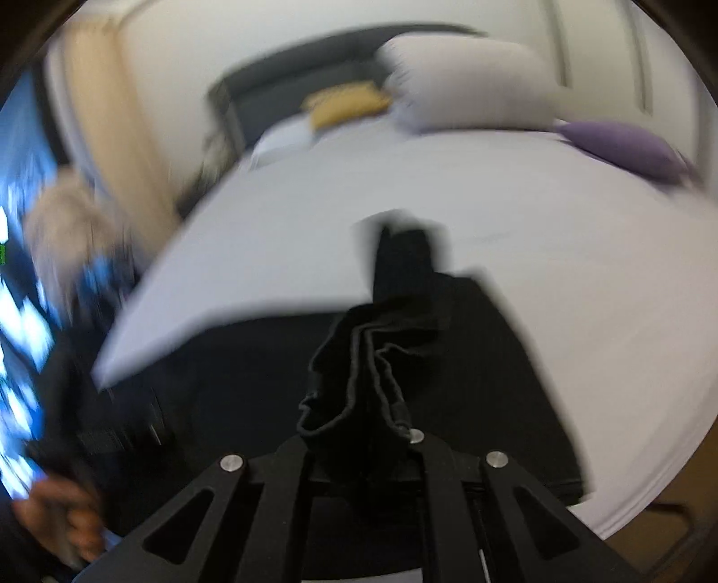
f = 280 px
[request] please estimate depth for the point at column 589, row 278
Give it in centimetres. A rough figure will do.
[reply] 22 cm.
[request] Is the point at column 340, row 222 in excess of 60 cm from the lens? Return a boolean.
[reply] False
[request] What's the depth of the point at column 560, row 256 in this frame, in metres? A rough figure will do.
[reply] 0.26 m.
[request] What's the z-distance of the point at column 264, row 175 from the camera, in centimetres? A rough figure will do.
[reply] 87 cm.
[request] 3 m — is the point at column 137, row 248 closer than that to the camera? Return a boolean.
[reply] True
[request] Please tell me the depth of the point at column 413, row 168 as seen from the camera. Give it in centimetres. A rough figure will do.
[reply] 54 cm.
